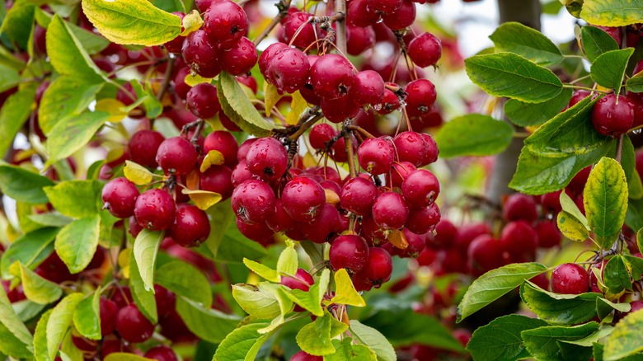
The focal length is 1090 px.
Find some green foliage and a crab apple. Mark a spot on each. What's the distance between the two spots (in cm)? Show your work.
Green foliage: pixel (513, 77), depth: about 61.1 cm
Crab apple: pixel (201, 54), depth: about 59.5 cm
Offset in the image plane: about 17.3 cm
Depth offset = 61.1 - 59.5 = 1.6 cm
Straight-line distance = sqrt(offset in the image plane^2 + depth offset^2) = sqrt(17.3^2 + 1.6^2) = 17.4 cm
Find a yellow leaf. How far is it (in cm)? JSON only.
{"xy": [203, 198], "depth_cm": 64.0}
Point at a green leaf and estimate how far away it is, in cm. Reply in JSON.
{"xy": [551, 170], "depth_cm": 63.5}
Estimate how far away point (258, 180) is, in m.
0.58
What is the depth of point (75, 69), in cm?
72.2
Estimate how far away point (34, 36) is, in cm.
79.7
